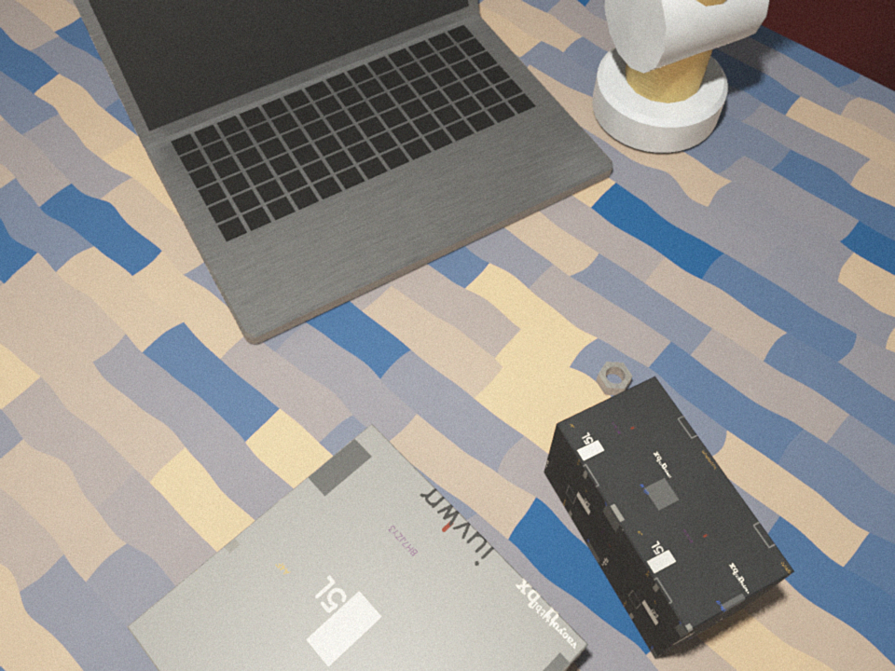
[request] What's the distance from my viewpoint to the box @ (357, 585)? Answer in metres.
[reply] 0.441 meters
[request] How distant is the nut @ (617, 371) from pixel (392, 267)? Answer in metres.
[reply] 0.170 meters
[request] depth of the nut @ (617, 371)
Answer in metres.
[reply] 0.544 meters
